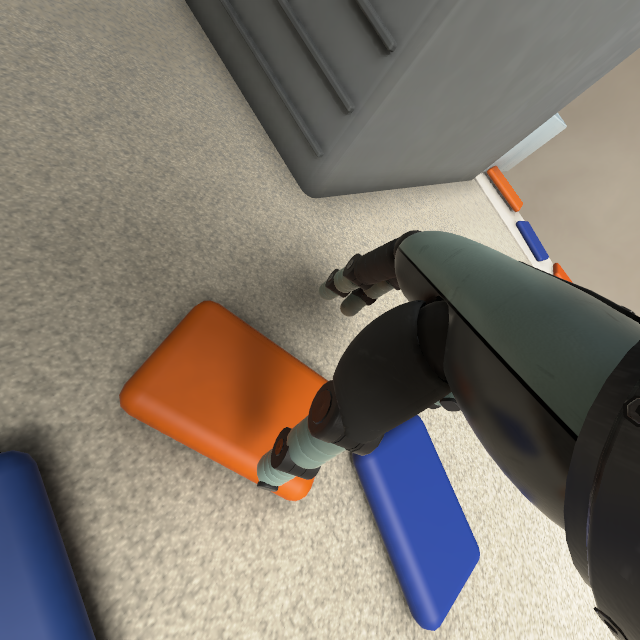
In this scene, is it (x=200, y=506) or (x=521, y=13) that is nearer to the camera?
(x=200, y=506)

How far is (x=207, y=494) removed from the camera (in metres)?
0.169

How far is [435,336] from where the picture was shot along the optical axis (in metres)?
0.072

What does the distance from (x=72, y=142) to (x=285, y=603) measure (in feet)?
1.098

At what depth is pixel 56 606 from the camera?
112 mm

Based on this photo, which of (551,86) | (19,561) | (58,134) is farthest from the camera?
(551,86)

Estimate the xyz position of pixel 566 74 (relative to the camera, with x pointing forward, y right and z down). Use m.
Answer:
(0.412, 0.354, -0.353)

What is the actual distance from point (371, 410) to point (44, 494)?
0.151m

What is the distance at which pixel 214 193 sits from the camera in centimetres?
25.7

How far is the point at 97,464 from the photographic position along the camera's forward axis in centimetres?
14.8

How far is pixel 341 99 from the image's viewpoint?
25.2 cm

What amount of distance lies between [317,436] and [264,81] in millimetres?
367

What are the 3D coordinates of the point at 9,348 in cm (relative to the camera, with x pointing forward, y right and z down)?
(14.7, -15.9, 1.5)

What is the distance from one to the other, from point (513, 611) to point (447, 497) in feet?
0.461

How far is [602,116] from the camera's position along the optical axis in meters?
1.332

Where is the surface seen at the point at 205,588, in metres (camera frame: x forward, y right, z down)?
(0.153, -0.061, 0.143)

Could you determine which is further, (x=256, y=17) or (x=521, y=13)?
(x=256, y=17)

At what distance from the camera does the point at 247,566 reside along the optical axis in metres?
0.167

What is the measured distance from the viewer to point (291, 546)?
0.183 metres

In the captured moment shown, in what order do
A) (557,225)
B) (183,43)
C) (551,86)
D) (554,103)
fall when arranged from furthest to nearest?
(557,225), (554,103), (551,86), (183,43)

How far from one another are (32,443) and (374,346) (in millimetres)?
173

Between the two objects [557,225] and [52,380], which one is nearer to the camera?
[52,380]

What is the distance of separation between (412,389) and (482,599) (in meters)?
0.306
